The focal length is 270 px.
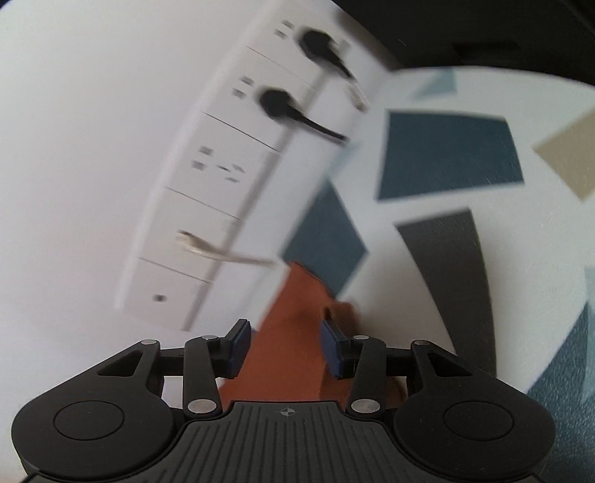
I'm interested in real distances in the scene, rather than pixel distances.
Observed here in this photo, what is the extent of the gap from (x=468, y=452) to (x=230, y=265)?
31.8cm

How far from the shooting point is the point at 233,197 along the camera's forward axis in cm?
29.8

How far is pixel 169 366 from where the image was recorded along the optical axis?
0.083 m

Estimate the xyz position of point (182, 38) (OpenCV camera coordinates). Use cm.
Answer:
(-10.1, -21.6, 20.1)

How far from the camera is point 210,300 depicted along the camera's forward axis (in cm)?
34.7

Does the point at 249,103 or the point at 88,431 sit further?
the point at 249,103

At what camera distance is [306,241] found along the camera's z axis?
296mm

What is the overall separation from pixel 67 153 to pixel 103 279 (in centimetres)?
15.5

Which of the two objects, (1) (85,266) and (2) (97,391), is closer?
(2) (97,391)

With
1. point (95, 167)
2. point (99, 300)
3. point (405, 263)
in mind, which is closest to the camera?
point (405, 263)

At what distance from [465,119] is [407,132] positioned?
6.0cm

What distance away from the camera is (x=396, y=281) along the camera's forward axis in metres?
0.182

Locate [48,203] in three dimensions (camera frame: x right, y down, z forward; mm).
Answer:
(-261, -59, 224)

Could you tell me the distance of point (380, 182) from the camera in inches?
8.94

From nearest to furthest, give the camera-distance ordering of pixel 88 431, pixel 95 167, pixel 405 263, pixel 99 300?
pixel 88 431
pixel 405 263
pixel 95 167
pixel 99 300

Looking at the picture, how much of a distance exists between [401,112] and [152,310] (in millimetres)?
364

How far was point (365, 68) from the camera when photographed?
27.0 cm

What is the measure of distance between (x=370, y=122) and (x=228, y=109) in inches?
5.93

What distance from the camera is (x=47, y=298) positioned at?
0.265 meters

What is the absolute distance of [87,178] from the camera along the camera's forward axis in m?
0.233

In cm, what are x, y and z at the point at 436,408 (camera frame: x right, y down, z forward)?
(3.5, 3.5, 5.1)

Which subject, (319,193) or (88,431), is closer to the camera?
(88,431)

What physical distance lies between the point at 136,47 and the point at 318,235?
0.275 meters
